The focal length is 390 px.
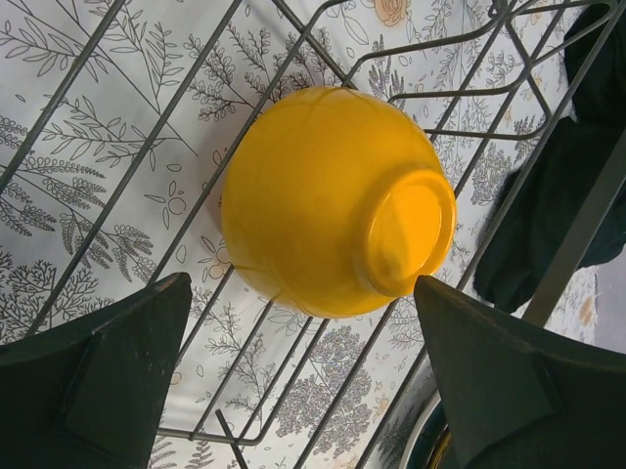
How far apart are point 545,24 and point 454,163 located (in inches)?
5.52

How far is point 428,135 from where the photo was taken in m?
0.262

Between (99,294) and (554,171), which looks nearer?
(99,294)

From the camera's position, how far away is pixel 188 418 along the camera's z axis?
217 millimetres

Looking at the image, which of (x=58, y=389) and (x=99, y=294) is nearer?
(x=58, y=389)

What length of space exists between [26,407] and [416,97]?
0.241 meters

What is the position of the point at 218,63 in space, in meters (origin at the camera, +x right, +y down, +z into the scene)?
(-0.038, -0.077, 0.168)

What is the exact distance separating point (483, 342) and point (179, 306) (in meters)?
0.101

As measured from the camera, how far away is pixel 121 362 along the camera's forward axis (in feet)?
0.316

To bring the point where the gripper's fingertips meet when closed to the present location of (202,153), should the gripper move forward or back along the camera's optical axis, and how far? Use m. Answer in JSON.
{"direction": "forward", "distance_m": 0.027}

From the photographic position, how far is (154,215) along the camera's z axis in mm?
172

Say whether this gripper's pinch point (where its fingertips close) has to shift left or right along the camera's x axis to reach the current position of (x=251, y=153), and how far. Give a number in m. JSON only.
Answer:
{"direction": "left", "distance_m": 0.020}

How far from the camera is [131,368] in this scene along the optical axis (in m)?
0.101

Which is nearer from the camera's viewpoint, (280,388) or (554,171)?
(280,388)

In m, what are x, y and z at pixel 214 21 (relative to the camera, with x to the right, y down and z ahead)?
(-0.039, -0.092, 0.162)

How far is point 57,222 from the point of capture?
151mm

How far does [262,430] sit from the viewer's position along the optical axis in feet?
0.826

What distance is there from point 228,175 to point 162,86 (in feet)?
0.151

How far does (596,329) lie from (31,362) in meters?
0.896

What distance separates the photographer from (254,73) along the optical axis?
0.179 meters

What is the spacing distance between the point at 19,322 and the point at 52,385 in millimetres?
108

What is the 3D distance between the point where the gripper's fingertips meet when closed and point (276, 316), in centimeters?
8.9

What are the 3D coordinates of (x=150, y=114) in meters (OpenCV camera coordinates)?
(-0.065, -0.051, 0.159)

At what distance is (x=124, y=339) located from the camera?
9.8 centimetres

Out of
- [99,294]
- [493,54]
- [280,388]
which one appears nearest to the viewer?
[99,294]

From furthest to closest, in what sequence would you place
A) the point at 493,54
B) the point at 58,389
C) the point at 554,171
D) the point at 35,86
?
the point at 554,171
the point at 493,54
the point at 35,86
the point at 58,389

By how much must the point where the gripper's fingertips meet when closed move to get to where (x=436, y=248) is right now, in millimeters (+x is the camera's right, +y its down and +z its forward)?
(57, -14, 11)
